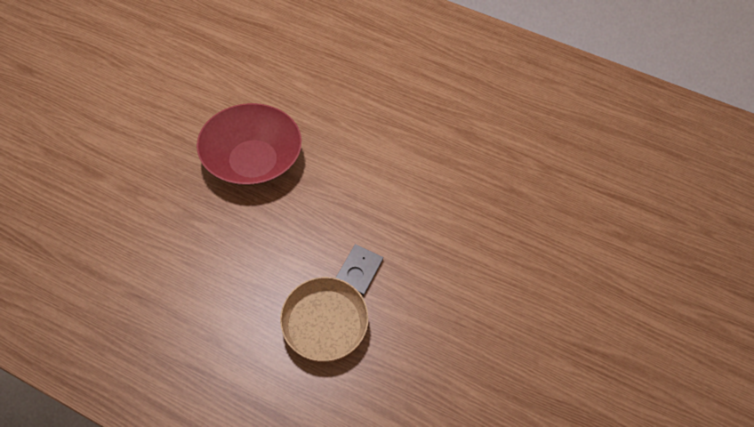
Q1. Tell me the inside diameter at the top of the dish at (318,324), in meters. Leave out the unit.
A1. 0.112

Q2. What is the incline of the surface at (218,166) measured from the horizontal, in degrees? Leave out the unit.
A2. 46

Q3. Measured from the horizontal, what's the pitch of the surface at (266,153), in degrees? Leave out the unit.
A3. 0

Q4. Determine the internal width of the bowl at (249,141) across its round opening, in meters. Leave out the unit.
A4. 0.154

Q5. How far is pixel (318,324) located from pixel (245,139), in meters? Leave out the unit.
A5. 0.342

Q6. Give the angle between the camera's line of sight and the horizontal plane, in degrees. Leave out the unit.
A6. 58

